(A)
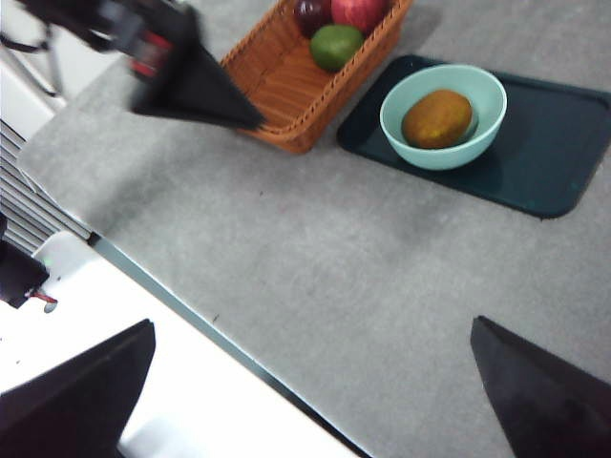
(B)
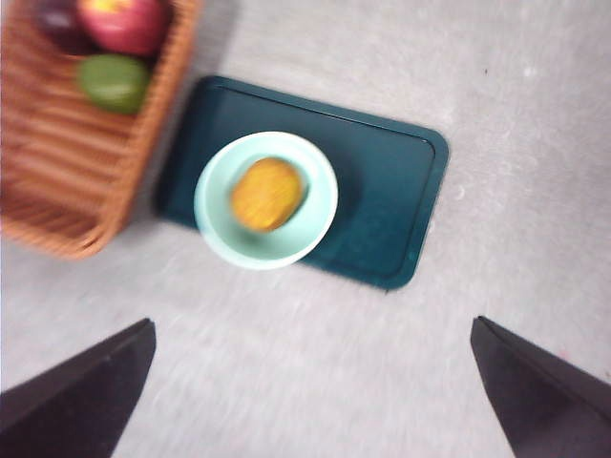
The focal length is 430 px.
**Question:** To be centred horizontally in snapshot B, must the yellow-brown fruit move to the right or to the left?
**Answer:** right

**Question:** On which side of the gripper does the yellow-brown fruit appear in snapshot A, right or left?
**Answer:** right

